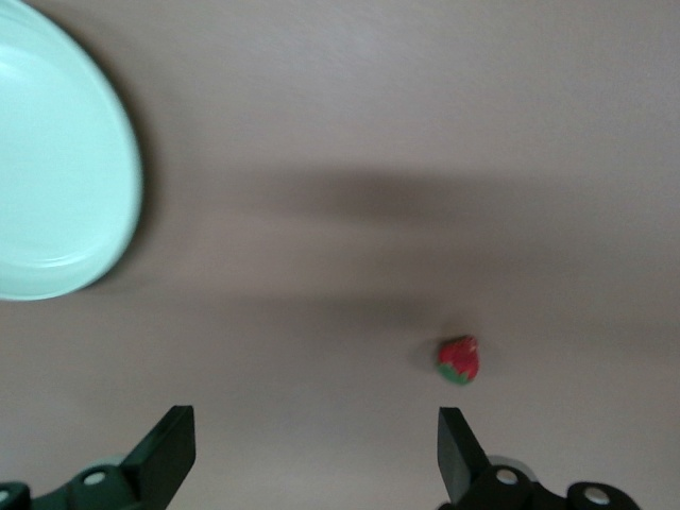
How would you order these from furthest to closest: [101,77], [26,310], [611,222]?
[26,310], [611,222], [101,77]

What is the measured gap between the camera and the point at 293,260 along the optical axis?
0.295 m

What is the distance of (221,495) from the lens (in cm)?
37.9

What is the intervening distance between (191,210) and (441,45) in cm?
19.3

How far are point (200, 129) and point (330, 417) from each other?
243 mm

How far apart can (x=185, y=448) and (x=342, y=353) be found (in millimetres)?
186

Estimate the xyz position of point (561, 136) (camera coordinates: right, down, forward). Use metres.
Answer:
(0.138, -0.078, 0.258)

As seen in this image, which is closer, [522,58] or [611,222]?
[522,58]

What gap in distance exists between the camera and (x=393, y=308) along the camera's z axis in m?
0.305

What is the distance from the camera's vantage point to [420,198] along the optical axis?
276 millimetres

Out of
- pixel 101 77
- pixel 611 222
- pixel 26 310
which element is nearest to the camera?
pixel 101 77

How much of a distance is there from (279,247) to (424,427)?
19.4cm

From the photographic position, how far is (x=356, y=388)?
0.331 metres

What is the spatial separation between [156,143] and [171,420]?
0.198 meters

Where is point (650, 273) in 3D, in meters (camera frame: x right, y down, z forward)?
(0.216, 0.010, 0.287)

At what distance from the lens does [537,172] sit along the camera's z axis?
0.267 metres

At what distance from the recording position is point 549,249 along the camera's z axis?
284 mm

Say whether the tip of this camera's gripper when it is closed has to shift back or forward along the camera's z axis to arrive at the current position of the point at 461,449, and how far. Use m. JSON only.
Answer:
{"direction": "back", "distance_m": 0.046}

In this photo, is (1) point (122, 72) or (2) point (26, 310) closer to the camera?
(1) point (122, 72)

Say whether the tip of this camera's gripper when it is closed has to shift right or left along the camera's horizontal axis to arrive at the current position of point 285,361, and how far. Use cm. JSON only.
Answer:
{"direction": "left", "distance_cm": 3.5}

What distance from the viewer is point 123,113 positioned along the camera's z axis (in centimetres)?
24.8

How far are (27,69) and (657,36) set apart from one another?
378 millimetres

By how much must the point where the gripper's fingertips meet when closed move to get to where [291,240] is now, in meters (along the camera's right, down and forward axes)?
(-0.026, -0.076, 0.126)

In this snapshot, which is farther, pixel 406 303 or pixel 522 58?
pixel 406 303

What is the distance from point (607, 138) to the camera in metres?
0.258

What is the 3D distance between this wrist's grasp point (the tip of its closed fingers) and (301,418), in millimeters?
194

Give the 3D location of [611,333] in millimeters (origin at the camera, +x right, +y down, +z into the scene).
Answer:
(200, 55, 305)
